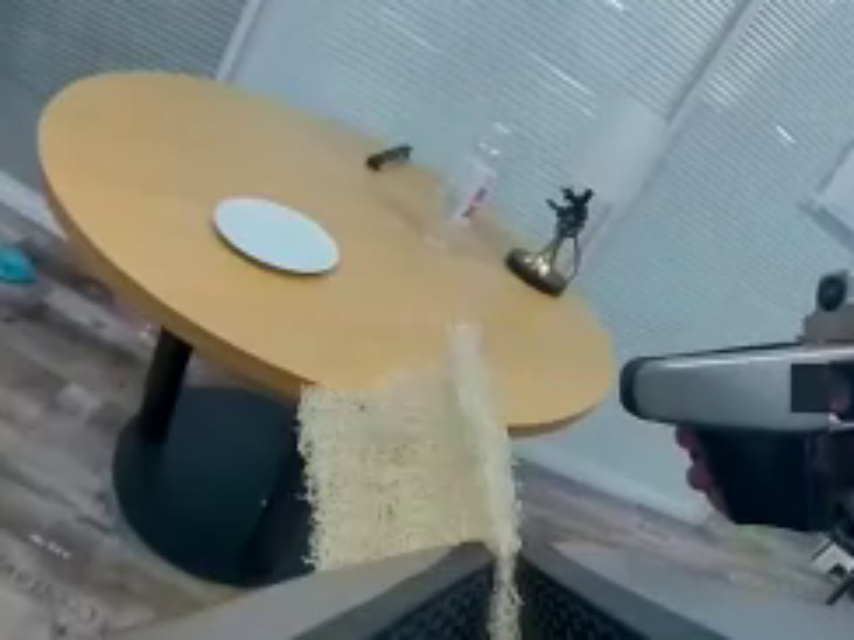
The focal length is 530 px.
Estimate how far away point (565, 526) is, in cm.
171.0
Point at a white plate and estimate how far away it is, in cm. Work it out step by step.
Location: (278, 232)
Edge pixels: (217, 207), (333, 265)
Span in pixels = √((333 − 217)² + (265 − 207)²) = 130 px
Physical span ≈ 16.2 cm
Depth = focal length × physical span / span in pixels = 530 × 16.2 / 130 = 66.0 cm
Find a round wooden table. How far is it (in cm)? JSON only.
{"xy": [428, 333], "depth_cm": 64.2}
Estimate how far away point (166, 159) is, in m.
0.644
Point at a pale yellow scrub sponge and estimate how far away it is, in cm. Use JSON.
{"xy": [393, 459], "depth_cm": 12.6}
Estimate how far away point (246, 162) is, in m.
0.776
